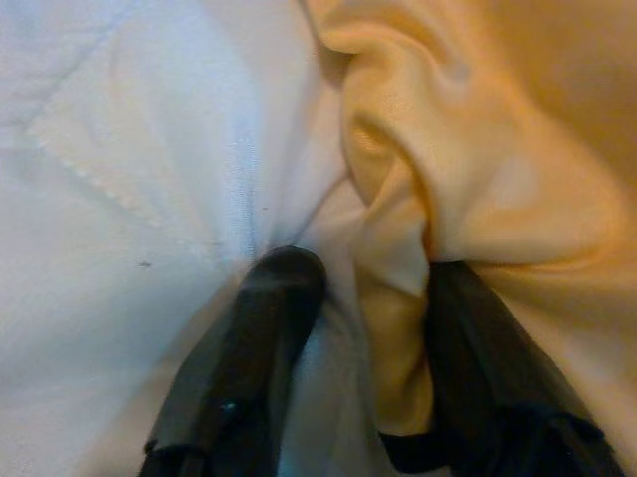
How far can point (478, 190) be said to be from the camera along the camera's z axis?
7.6 cm

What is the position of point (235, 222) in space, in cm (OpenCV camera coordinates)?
(-2.0, -0.4, 9.5)

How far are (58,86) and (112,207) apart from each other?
36 mm

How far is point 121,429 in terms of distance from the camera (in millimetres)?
88

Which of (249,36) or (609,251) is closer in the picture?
(609,251)

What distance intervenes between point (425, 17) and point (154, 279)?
0.264 ft

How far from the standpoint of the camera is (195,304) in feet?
0.32

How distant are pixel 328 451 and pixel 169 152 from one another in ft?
0.25

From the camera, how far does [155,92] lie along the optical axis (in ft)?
0.31

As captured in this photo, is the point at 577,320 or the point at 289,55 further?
the point at 289,55

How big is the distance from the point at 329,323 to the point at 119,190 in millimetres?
56

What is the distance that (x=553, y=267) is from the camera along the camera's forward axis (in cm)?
8.0

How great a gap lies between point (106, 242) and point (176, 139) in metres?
0.03

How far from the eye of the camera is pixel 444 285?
7.3 centimetres

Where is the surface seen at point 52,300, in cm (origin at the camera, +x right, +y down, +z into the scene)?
(-5.9, 1.3, 8.9)

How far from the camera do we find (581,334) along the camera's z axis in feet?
0.26

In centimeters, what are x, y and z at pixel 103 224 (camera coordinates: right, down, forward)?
(-4.9, -0.4, 9.0)

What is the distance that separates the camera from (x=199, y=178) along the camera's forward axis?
3.70 inches

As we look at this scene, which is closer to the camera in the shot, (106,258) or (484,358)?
(484,358)

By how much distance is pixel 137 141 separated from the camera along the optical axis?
91 millimetres

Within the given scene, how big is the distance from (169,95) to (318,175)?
39mm
